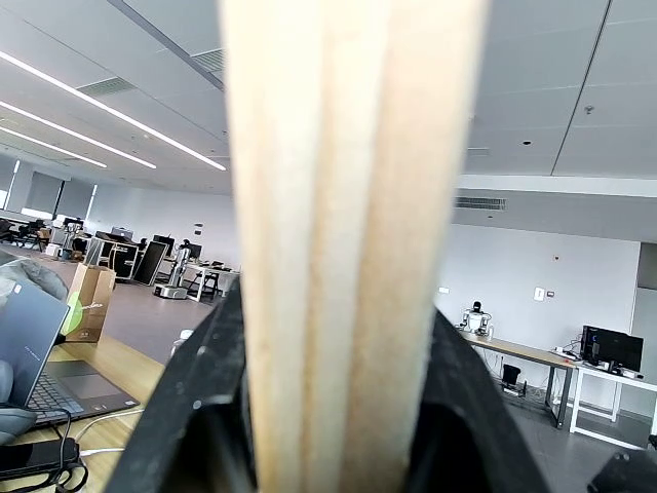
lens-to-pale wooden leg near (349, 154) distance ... 1.7 in
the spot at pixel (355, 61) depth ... 1.6 in
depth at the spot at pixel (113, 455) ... 23.2 in
